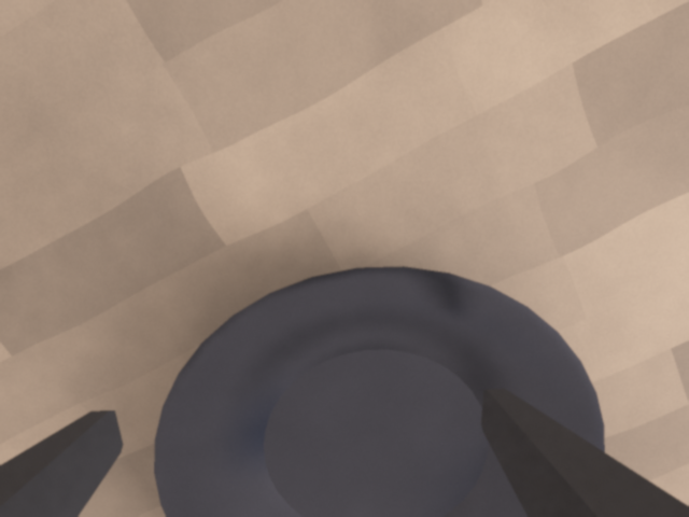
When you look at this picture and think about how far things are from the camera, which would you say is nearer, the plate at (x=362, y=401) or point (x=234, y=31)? point (x=234, y=31)
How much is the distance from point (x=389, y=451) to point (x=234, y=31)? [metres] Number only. 0.147
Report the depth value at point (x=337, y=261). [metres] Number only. 0.107
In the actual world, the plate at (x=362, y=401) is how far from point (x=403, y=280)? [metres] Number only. 0.051
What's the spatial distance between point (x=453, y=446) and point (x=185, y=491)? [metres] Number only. 0.096
